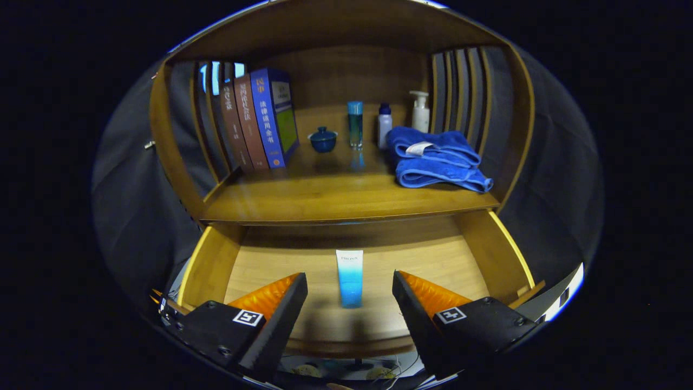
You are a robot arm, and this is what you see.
real distance the white pump bottle at (x=420, y=112) to the surface at (x=266, y=132) = 0.370 meters.
depth to the desk at (x=325, y=203) = 0.264 meters.
sensor-to-white pump bottle at (x=420, y=112) distance = 0.366 meters.
nearer the camera, the surface at (x=226, y=184) or the surface at (x=306, y=90) = The surface at (x=226, y=184).
the desk at (x=325, y=203) → the surface at (x=344, y=229) length = 0.117 meters.
the surface at (x=474, y=259) camera range = 0.267 meters.
depth at the surface at (x=266, y=132) = 0.325 meters.
the surface at (x=242, y=170) range from camera = 0.379 meters.
